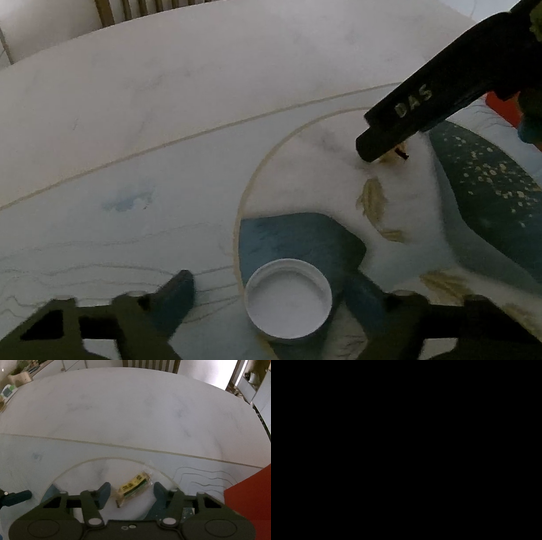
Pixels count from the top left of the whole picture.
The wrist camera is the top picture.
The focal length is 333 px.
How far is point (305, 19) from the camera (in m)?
0.378
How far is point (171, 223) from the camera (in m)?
0.186
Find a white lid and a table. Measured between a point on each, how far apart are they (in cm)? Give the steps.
White lid: at (288, 303), depth ≈ 15.0 cm
Table: at (184, 88), depth ≈ 27.4 cm
Difference across the image ≈ 16.8 cm
Depth difference = 27.4 - 15.0 = 12.4 cm
Total distance = sqrt(difference across the image^2 + depth difference^2) = sqrt(16.8^2 + 12.4^2) = 20.9 cm
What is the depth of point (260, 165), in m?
0.216
